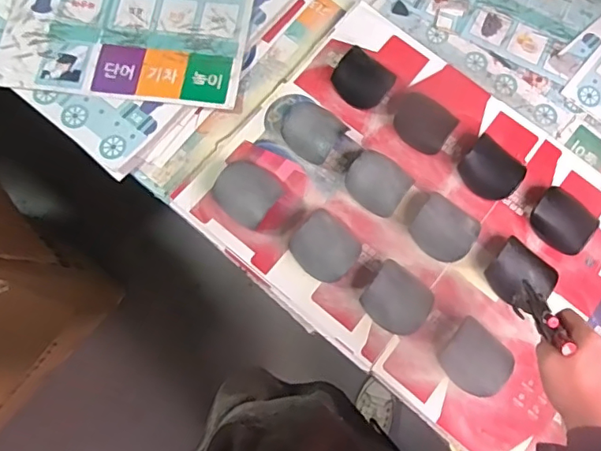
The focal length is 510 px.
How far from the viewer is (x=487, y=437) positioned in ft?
2.348

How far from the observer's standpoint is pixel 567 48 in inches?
32.69

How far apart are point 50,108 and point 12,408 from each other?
0.909 m

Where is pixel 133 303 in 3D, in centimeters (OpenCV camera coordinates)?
(-47.4, 22.3, 165.4)

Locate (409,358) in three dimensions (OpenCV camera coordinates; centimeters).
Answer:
(16.4, 18.9, 74.5)

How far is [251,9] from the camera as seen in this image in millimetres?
888

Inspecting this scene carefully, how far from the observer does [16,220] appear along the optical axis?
48.38 inches

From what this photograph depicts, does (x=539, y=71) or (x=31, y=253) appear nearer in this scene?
(x=539, y=71)

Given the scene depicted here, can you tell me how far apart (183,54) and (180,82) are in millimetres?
50

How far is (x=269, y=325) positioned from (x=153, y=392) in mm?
396

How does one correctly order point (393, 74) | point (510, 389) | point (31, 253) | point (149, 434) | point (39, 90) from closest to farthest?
point (510, 389), point (393, 74), point (39, 90), point (31, 253), point (149, 434)

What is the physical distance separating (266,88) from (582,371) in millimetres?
625

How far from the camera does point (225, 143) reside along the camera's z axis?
2.771 feet

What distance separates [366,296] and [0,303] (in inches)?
27.31

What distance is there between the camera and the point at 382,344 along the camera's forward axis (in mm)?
753

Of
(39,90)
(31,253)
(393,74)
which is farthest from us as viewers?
(31,253)

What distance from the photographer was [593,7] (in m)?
0.847

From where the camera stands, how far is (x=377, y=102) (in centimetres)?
81.6

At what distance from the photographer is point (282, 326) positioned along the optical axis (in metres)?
1.682

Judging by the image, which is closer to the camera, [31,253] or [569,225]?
[569,225]

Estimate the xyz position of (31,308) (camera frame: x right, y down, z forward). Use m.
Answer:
(-0.498, 0.151, 1.097)

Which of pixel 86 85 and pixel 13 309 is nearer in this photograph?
pixel 86 85

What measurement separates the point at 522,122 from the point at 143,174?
2.028ft
